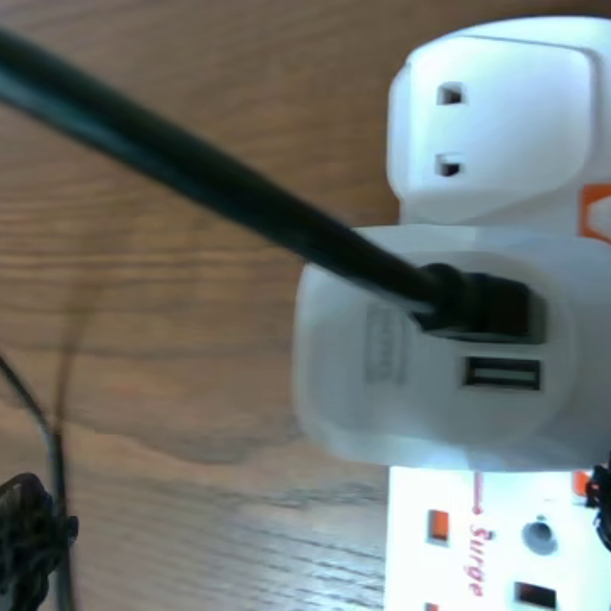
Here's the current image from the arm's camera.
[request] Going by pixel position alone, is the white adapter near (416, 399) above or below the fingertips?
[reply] above
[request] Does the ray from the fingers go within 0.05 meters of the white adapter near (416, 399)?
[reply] yep
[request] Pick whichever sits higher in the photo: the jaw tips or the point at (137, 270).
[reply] the point at (137, 270)
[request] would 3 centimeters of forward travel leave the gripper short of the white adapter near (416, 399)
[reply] nope
